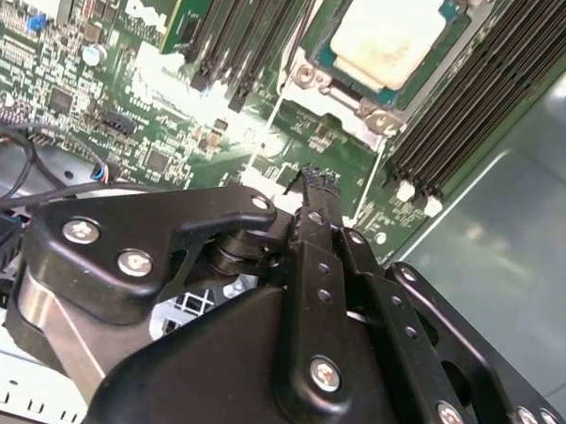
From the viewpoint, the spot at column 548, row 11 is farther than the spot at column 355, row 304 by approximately 2.8 inches.
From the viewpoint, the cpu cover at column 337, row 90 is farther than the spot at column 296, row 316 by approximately 4.6 inches.
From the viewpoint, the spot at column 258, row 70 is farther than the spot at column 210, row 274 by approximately 3.2 inches.
